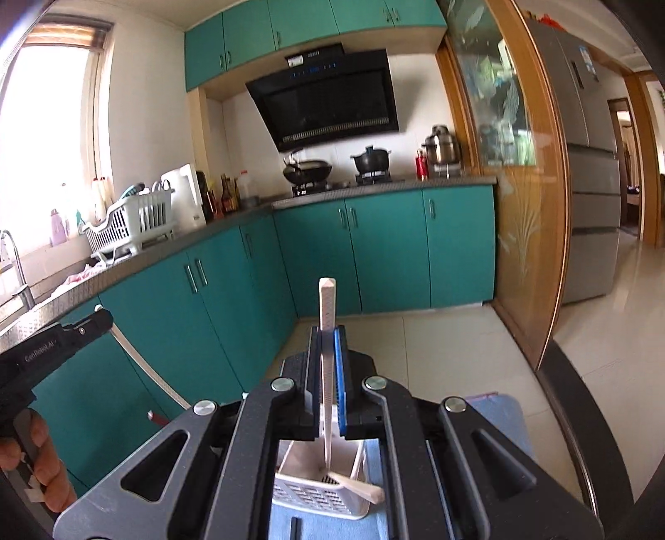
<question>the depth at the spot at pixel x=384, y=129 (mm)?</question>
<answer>1558</answer>
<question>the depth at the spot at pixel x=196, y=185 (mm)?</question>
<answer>868</answer>
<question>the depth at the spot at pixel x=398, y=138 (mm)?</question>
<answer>1622</answer>
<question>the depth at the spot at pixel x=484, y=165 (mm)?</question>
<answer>1295</answer>
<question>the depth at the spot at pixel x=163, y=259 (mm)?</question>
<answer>661</answer>
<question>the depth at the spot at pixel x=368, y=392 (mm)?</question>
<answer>76</answer>
